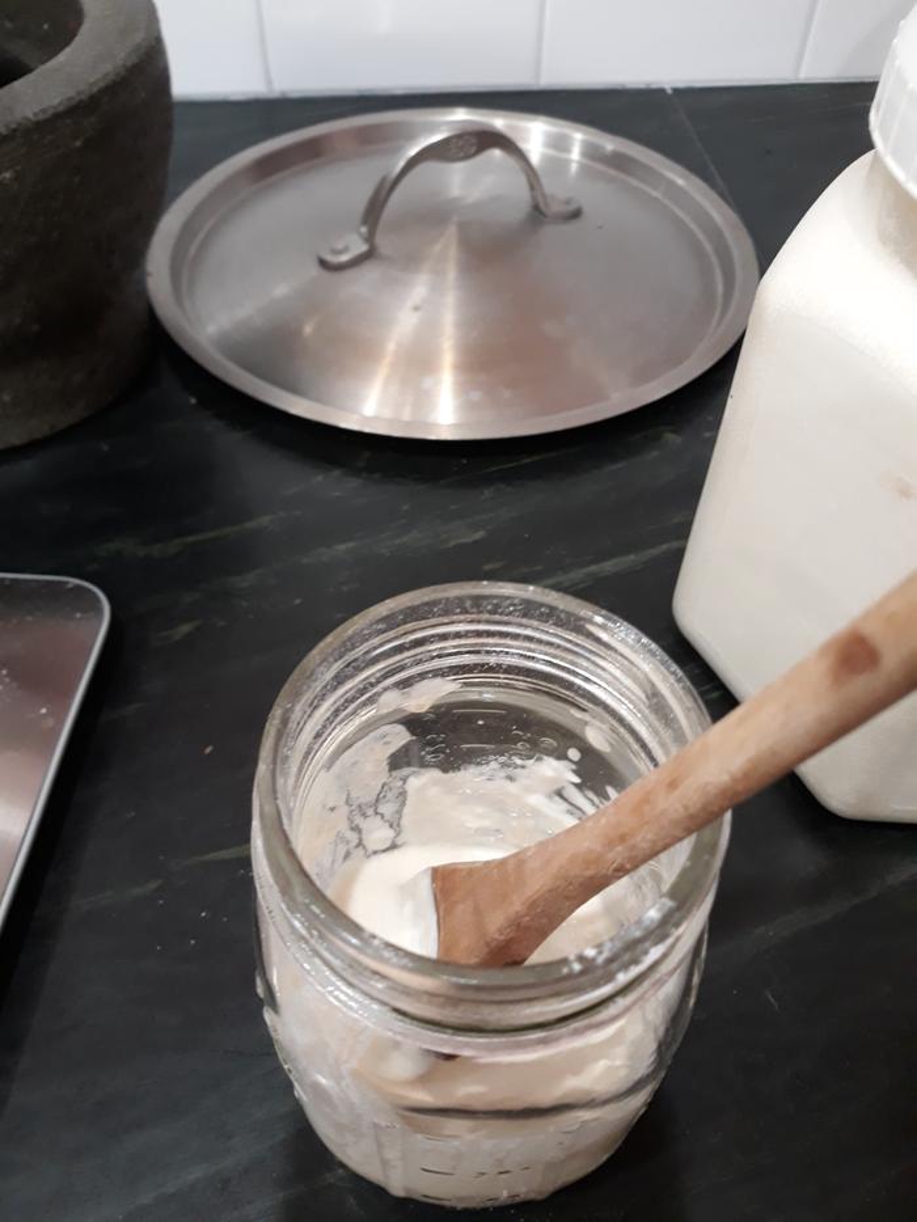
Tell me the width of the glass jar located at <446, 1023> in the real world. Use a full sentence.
A grasp on the glass jar located at <446, 1023> requires a jaw opening of about 9.7 cm.
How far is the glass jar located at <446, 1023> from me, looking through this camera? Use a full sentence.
As far as I can tell, the glass jar located at <446, 1023> is 35.1 cm from the camera.
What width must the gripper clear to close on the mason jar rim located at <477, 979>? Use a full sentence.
A gripper closing on the mason jar rim located at <477, 979> needs an opening of about 8.2 cm.
